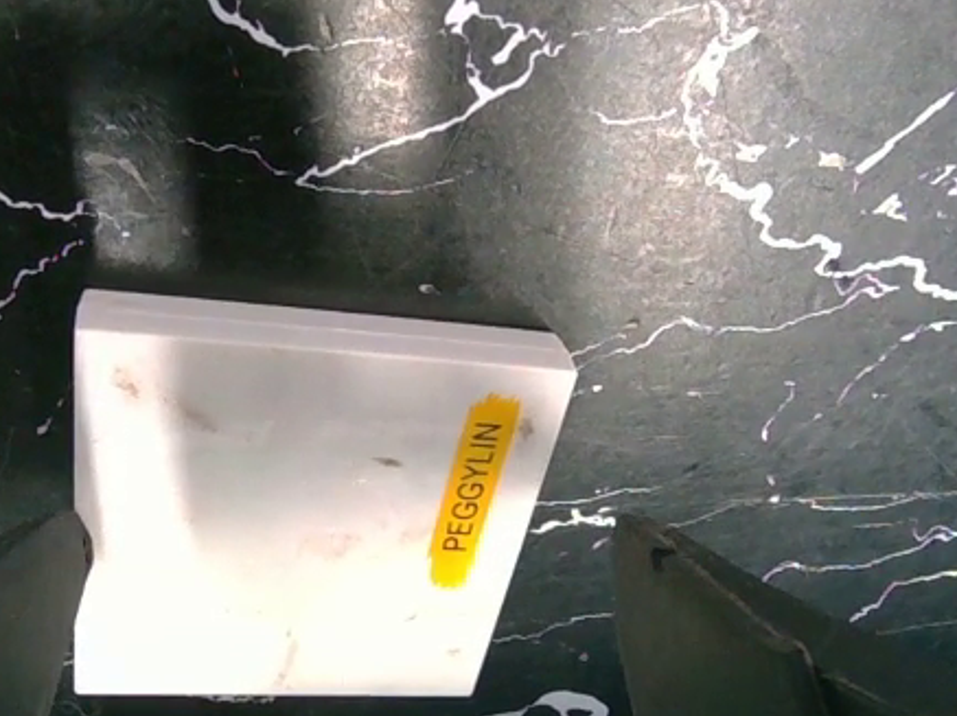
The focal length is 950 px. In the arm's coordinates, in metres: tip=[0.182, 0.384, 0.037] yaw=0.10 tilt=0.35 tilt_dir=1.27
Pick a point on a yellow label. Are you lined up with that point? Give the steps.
Yellow label: at (487, 434)
Where the gripper would land: (334, 504)
Gap right in the picture: about 0.025 m
Gap up in the picture: about 0.012 m
Picture right, in the arm's axes = (cos(yaw), sin(yaw)) = (cos(0.10), sin(0.10)) = (0.995, 0.100)
Picture up, in the arm's axes = (-sin(yaw), cos(yaw)) = (-0.100, 0.995)
Move = gap right * picture right + gap up * picture up = 0.025 * (0.995, 0.100) + 0.012 * (-0.100, 0.995) = (0.024, 0.014) m
New position = tip + move = (0.182, 0.384) + (0.024, 0.014) = (0.206, 0.398) m
Distance to move = sqrt(0.024^2 + 0.014^2) = 0.028 m
Lined up (within 0.02 m)? 0.028 >= 0.02, so no
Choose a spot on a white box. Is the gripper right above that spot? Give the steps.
White box: at (314, 445)
Where the gripper would land: (334, 504)
Gap right in the picture: about -0.003 m
Gap up in the picture: about 0.012 m
Picture right, in the arm's axes = (cos(yaw), sin(yaw)) = (cos(0.10), sin(0.10)) = (0.995, 0.100)
Picture up, in the arm's axes = (-sin(yaw), cos(yaw)) = (-0.100, 0.995)
Move = gap right * picture right + gap up * picture up = -0.003 * (0.995, 0.100) + 0.012 * (-0.100, 0.995) = (-0.004, 0.012) m
New position = tip + move = (0.182, 0.384) + (-0.004, 0.012) = (0.178, 0.396) m
Distance to move = sqrt((-0.004)^2 + 0.012^2) = 0.013 m
Lined up (within 0.02 m)? 0.013 < 0.02, so yes
